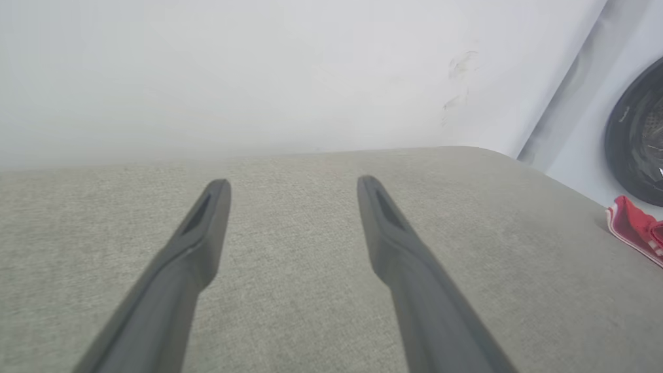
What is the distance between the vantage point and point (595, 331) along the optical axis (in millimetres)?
245

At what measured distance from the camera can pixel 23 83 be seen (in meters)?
0.337

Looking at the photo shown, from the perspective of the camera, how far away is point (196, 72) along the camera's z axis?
434 millimetres

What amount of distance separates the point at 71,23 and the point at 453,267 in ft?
1.542

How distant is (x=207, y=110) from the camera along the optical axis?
0.471m

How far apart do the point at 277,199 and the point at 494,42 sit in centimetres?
68.9

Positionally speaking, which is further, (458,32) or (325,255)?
(458,32)

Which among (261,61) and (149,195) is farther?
(261,61)

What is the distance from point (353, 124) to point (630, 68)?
0.666m

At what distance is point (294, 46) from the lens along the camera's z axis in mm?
489

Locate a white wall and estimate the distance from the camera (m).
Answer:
[219,36], 0.424 m

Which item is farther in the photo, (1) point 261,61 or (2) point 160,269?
(1) point 261,61

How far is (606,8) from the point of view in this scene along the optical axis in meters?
0.751

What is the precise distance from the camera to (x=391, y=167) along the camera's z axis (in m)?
0.411

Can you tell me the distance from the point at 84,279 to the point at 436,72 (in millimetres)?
697

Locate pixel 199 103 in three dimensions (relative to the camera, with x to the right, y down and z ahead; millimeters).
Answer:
(-195, -124, 458)

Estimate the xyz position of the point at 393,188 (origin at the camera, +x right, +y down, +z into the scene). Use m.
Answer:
(0.068, 0.001, 0.361)

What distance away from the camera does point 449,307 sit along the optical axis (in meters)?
0.065
